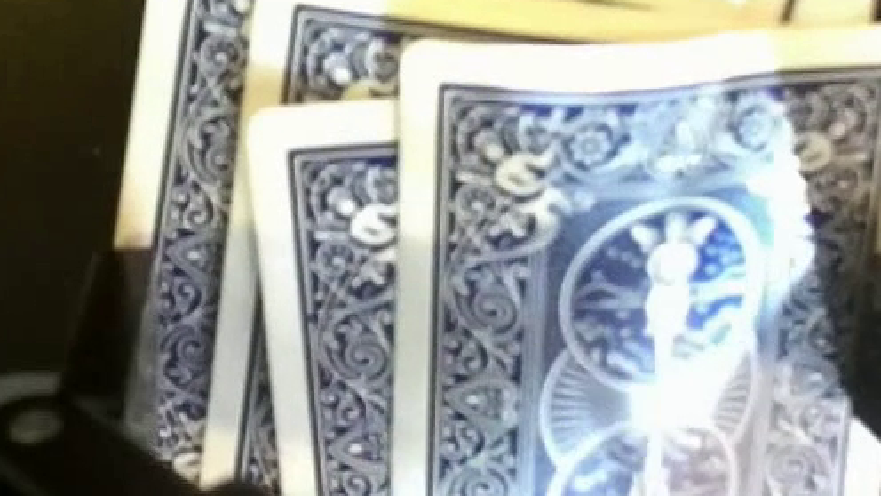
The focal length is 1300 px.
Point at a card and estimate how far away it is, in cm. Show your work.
Position in the image: (661, 189)
Opposite edges: (396, 307), (857, 307)
Span in the image = 857 - 396 = 461 px
Real span ≈ 5.3 cm
Depth = focal length * real span / span in the image = 1300 * 5.3 / 461 = 14.9 cm
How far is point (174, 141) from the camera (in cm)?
15.5
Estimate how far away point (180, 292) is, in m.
0.158
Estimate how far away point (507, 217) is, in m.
0.148
